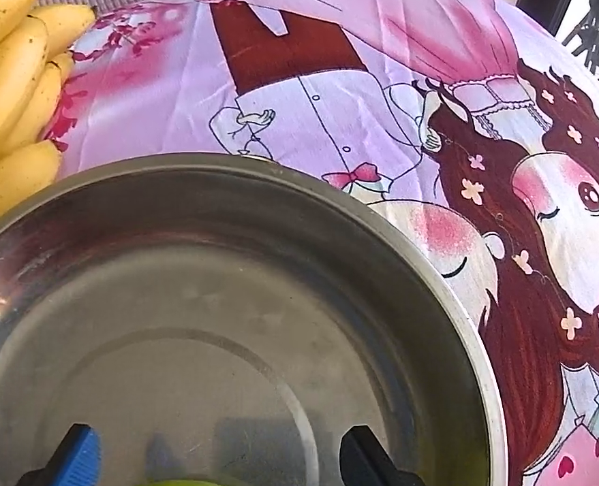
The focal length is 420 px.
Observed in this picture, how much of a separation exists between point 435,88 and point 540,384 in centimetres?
16.8

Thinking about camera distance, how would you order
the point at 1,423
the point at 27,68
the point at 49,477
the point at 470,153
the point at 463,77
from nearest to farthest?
the point at 49,477 → the point at 1,423 → the point at 27,68 → the point at 470,153 → the point at 463,77

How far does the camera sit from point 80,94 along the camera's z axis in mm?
227

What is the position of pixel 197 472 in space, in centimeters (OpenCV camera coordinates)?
(-3.5, 8.3, 13.2)

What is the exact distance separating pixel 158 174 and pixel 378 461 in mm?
124

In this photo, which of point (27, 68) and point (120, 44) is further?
point (120, 44)

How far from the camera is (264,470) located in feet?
0.440

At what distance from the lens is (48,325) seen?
0.499 feet

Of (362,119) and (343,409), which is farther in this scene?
(362,119)

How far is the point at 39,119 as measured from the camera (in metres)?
0.193

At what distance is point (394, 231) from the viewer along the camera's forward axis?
5.62 inches

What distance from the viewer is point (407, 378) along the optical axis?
0.144 metres

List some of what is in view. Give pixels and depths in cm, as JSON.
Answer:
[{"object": "steel bowl", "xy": [208, 282], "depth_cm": 16.4}]

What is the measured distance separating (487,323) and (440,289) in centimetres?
4.6

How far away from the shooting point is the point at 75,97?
226 mm

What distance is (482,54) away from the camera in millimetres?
251

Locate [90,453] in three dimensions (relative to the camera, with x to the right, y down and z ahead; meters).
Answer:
(-0.054, 0.054, 0.089)

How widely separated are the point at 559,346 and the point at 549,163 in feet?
0.341
